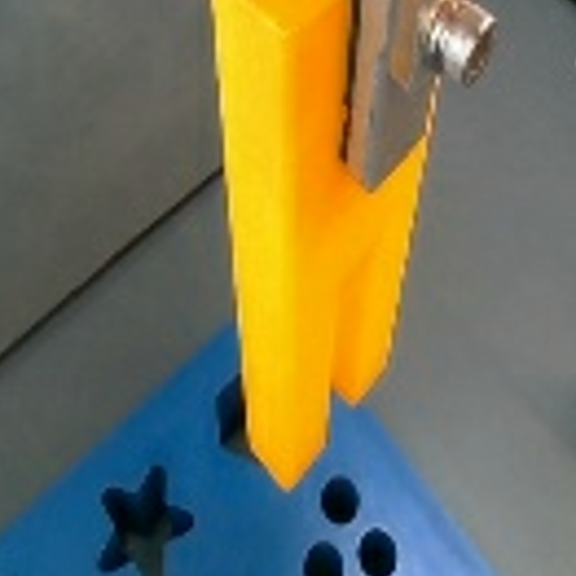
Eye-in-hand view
How far into the scene is the point at column 336, row 147, counting from the camera?

14.1 cm

What depth does the camera see the point at column 327, row 147 at?

13.8 cm

Tell me which of the point at column 120, row 59 and the point at column 142, row 534 is more distant from the lens.

The point at column 120, row 59

Camera-to-point at column 459, row 371 range?

42.9 cm

